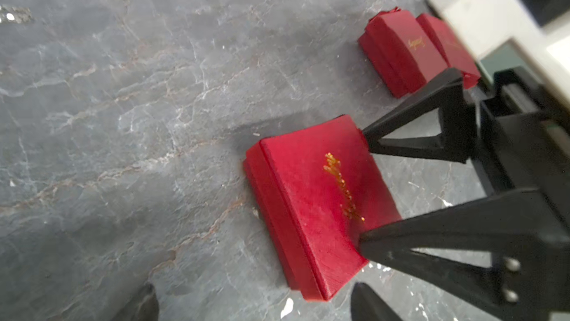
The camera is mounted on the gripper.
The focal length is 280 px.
What distance along the pointing axis separates the jaws from the red padded box at (323, 197)? Report lengths in m. Round it. Format: JSON
=> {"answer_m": 0.07}
How far forward of the tool tip is the red case at (406, 53), along the tool axis? Report lengths in m. Round it. Format: JSON
=> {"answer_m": 0.24}
quick check: the red case at (406, 53) left or right of the tool tip
Format: JSON
=> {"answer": "right"}
From the wrist camera, does the red padded box at (323, 197) show up left or right of the gripper? Format: JSON
=> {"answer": "right"}
